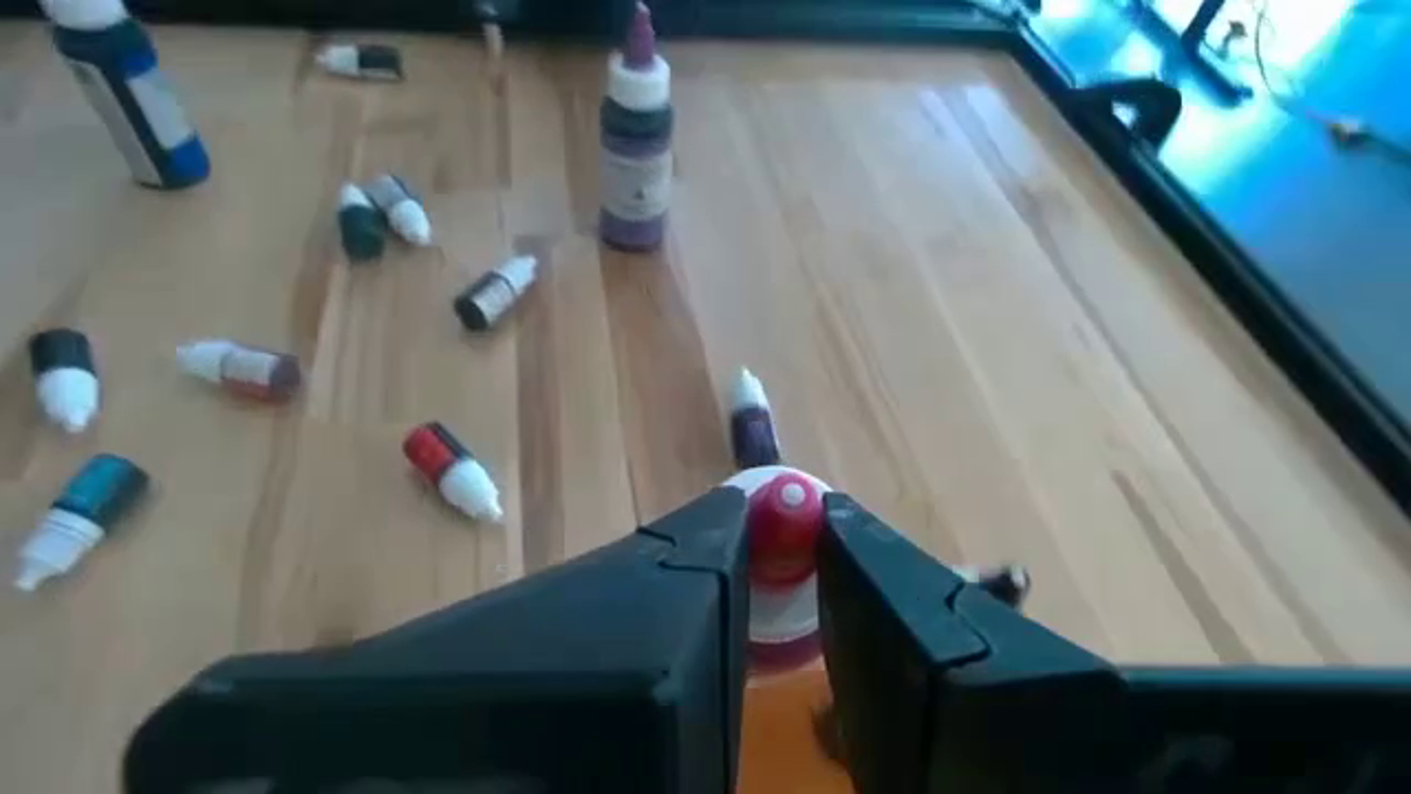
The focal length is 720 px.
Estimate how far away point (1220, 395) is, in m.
0.375
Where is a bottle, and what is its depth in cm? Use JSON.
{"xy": [100, 36], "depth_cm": 31.5}
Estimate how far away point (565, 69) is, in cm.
49.4
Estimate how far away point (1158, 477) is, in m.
0.336
